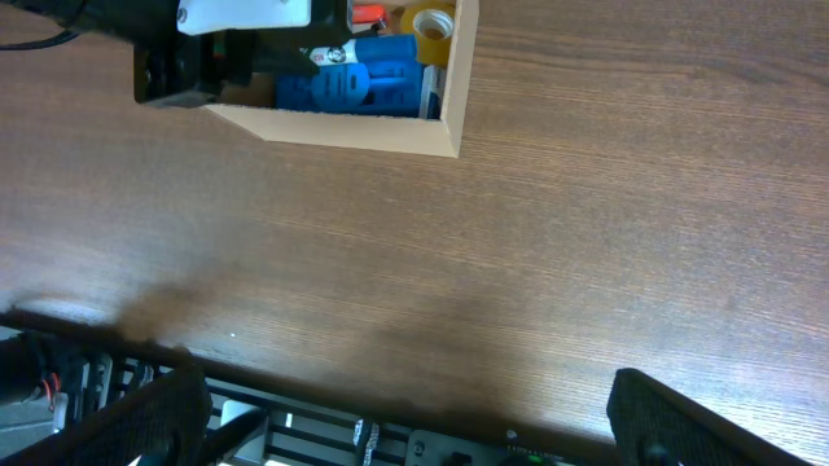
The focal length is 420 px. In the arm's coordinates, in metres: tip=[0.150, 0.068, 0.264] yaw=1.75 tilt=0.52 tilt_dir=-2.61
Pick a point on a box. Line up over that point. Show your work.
Box: at (378, 133)
Going straight down, the gripper lands at: (473, 289)
Offset right in the picture: about -0.071 m
Offset up in the picture: about 0.124 m
Picture right, in the arm's axes = (cos(yaw), sin(yaw)) = (cos(1.75), sin(1.75)) = (-0.178, 0.984)
Picture up, in the arm's axes = (-sin(yaw), cos(yaw)) = (-0.984, -0.178)
Move = offset right * picture right + offset up * picture up = -0.071 * (-0.178, 0.984) + 0.124 * (-0.984, -0.178) = (-0.109, -0.092) m
Goal = tip + move = (0.150, 0.068) + (-0.109, -0.092) = (0.041, -0.024) m
Distance to move = sqrt((-0.109)^2 + (-0.092)^2) = 0.143 m
Already lined up (within 0.02 m)? 0.143 >= 0.02, so no
